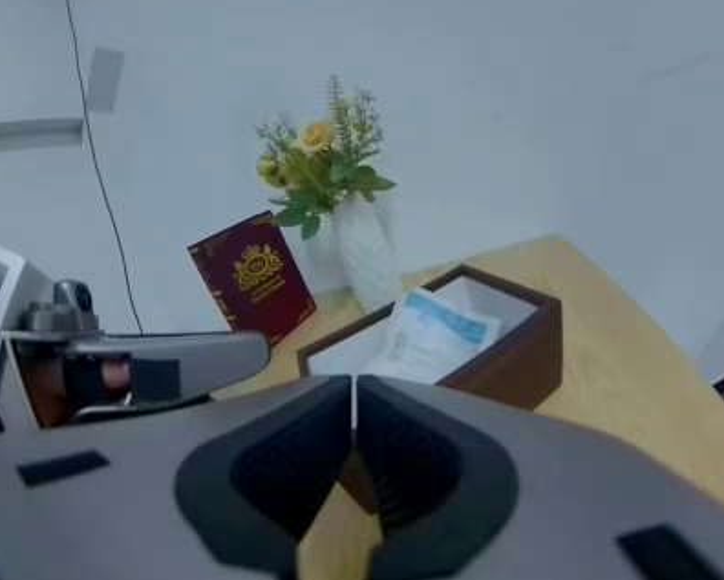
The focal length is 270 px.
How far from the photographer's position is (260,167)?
34.9 cm

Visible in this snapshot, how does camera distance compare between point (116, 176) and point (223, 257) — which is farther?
point (116, 176)

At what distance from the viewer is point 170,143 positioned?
0.56 m

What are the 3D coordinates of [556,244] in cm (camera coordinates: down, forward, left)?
(-6.9, 42.4, -34.1)

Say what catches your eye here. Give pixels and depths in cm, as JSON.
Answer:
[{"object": "box", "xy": [527, 350], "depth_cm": 18.8}, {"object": "packet", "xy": [436, 330], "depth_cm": 25.5}]

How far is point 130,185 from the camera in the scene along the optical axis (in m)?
0.65

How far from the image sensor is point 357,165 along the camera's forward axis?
0.32 m

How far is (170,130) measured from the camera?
0.54 meters

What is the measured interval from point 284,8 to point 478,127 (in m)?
0.46

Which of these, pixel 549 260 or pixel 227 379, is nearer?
pixel 227 379

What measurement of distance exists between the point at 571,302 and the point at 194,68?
0.87m

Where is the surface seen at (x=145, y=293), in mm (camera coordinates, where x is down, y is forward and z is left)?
(37, 775, 715)

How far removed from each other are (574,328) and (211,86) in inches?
31.49

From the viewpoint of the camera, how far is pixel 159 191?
63.1 centimetres

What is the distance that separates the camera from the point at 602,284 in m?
0.30

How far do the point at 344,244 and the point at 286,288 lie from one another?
0.20 m

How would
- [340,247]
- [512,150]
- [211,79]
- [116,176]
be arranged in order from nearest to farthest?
[340,247], [512,150], [211,79], [116,176]

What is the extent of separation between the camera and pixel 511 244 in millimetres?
486
